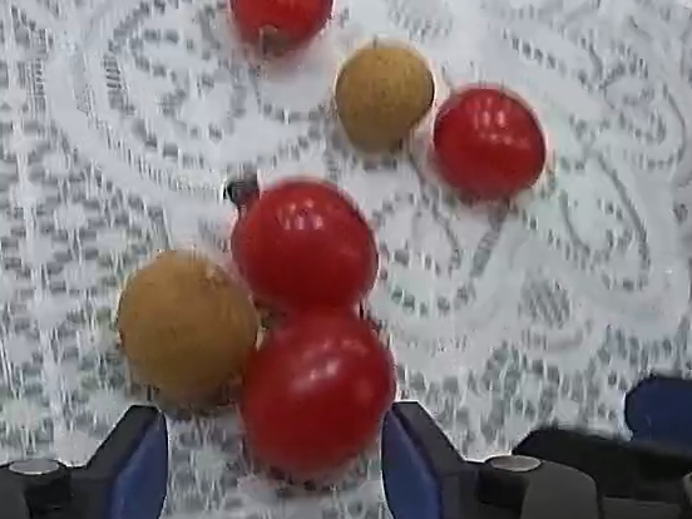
**Measured horizontally, which side edge of the photo is a shorter distance from the tomato seen at (487, 142): left or right?**
right

**To slide the tomato seen at (487, 142) to the horizontal centre of the photo, which way should it move, left or right?**
left

